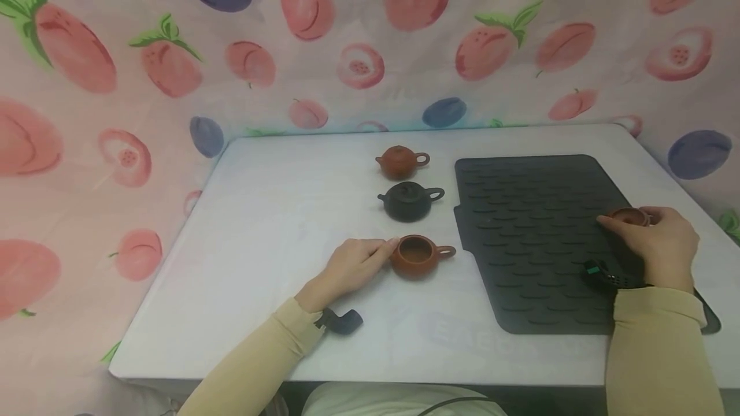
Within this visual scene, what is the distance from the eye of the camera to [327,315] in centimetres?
39.7

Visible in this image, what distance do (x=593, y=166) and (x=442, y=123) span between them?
0.34m

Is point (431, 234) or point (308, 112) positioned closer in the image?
point (431, 234)

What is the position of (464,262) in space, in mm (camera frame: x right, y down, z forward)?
(165, 101, 476)

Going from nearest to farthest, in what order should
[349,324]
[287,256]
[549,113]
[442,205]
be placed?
[349,324]
[287,256]
[442,205]
[549,113]

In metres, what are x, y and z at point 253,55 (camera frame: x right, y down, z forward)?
(-0.223, -0.332, 0.541)

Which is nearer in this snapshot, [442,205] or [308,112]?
[442,205]

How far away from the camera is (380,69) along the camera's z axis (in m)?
0.56

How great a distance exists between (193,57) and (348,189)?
1.356ft

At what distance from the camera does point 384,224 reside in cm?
54.1

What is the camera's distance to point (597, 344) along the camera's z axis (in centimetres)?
38.6

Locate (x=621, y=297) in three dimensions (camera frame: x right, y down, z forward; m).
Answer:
(0.347, 0.134, 0.380)

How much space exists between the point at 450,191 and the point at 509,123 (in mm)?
292

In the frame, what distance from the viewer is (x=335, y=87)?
1.975 feet

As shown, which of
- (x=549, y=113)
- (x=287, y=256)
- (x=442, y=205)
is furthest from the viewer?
(x=549, y=113)

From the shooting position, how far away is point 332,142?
0.73m

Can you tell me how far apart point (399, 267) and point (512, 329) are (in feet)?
0.62

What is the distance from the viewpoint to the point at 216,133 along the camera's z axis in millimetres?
684

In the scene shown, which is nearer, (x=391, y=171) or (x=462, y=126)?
(x=391, y=171)

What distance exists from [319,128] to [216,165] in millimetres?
274

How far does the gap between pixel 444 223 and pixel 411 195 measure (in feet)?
0.29

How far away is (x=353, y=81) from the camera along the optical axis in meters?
0.59

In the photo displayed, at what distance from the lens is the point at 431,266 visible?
44.9 cm
